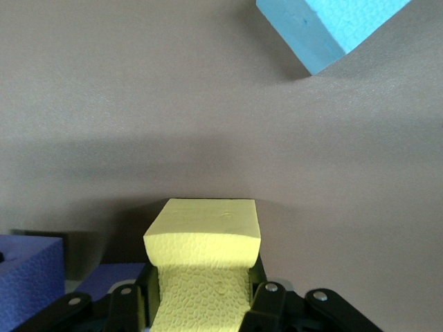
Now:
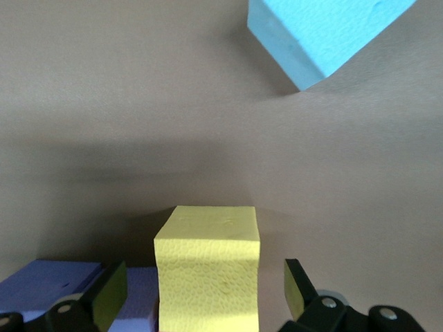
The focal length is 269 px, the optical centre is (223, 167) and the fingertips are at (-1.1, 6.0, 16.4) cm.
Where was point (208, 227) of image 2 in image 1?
[204, 220]
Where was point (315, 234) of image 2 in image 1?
[324, 229]
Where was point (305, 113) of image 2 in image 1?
[316, 99]
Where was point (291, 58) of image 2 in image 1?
[305, 35]
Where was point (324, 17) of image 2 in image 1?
out of view
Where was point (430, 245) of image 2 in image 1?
out of view
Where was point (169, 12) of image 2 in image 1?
out of view
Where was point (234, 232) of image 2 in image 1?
[232, 226]
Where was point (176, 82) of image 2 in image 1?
[179, 65]
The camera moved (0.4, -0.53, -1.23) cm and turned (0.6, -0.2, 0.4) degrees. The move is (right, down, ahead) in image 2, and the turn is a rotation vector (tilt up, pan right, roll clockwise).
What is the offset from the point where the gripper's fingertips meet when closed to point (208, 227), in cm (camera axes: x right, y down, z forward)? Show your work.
Same point in image 1: (204, 220)
Lens distortion: small
Corrected for the turn = (204, 220) rotated by (-0.6, 0.2, -0.4) degrees = (205, 223)
Disparity in y = 223 − 227 = -4 px, too small to triangulate
Depth ≈ 16.3 cm
Right of the camera = (x − centre x) × depth / focal length = (208 − 223) × 16.3 / 269 = -0.9 cm
Down from the camera = (y − centre y) × depth / focal length = (227 − 167) × 16.3 / 269 = 3.6 cm
Offset = (right, down, depth) − fingertips = (-0.9, 3.6, 16.3) − (-1.1, 6.0, 16.4) = (0.2, -2.4, -0.1) cm
Is that point where the fingertips would close? no
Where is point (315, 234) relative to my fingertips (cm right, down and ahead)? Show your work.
Same point in image 1: (324, 229)
Lens distortion: small
Corrected for the turn = (324, 229) rotated by (-0.6, 0.2, -0.4) degrees = (326, 231)
Disparity in x = 326 − 315 = 11 px
Pixels from centre = 326 − 223 = 103 px
Depth = (focal length × move right − pixels from centre × move ahead) / disparity = (269 × 0.4 − 103 × (-1.23)) / 11 = (107.6 − (-126.69)) / 11 = 234.29 / 11 = 21.3 cm
Right of the camera = (x − centre x) × depth / focal length = (315 − 223) × 21.3 / 269 = 7.3 cm
Down from the camera = (y − centre y) × depth / focal length = (234 − 167) × 21.3 / 269 = 5.3 cm
Offset = (right, down, depth) − fingertips = (7.3, 5.3, 21.3) − (-1.1, 6.0, 16.4) = (8.4, -0.7, 4.9) cm
Is that point where the fingertips would close? no
